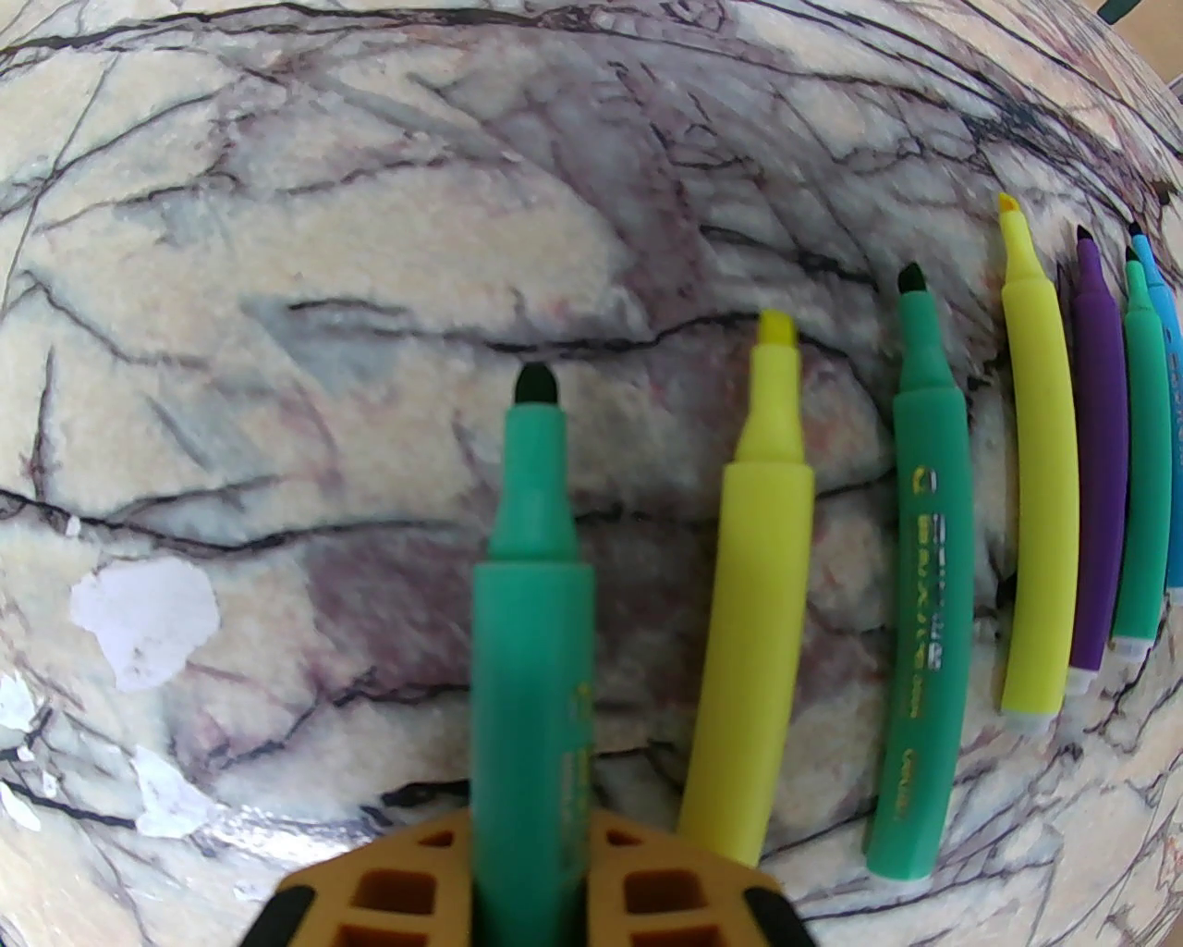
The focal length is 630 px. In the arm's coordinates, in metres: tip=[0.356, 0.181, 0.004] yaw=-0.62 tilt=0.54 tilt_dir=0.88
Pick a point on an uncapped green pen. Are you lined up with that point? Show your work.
Uncapped green pen: pixel (530, 628)
Going straight down, the gripper lands at: (546, 787)
Gap right in the picture ≈ -0.003 m
Gap up in the picture ≈ 0.031 m
Picture right, in the arm's axes = (cos(yaw), sin(yaw)) = (cos(-0.62), sin(-0.62)) = (0.814, -0.581)
Picture up, in the arm's axes = (-sin(yaw), cos(yaw)) = (0.581, 0.814)
Move = gap right · picture right + gap up · picture up = -0.003 · (0.814, -0.581) + 0.031 · (0.581, 0.814) = (0.016, 0.027) m
New position = tip + move = (0.356, 0.181) + (0.016, 0.027) = (0.372, 0.208) m
Distance to move = √(0.016² + 0.027²) = 0.031 m
Lined up (within 0.02 m)? 0.031 ≥ 0.02, so no
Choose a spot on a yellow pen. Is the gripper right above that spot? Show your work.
Yellow pen: pixel (748, 638)
Going straight down, the gripper lands at: (546, 787)
Gap right in the picture ≈ 0.030 m
Gap up in the picture ≈ 0.025 m
Picture right, in the arm's axes = (cos(yaw), sin(yaw)) = (cos(-0.62), sin(-0.62)) = (0.814, -0.581)
Picture up, in the arm's axes = (-sin(yaw), cos(yaw)) = (0.581, 0.814)
Move = gap right · picture right + gap up · picture up = 0.030 · (0.814, -0.581) + 0.025 · (0.581, 0.814) = (0.039, 0.003) m
New position = tip + move = (0.356, 0.181) + (0.039, 0.003) = (0.395, 0.184) m
Distance to move = √(0.039² + 0.003²) = 0.039 m
Lined up (within 0.02 m)? 0.039 ≥ 0.02, so no
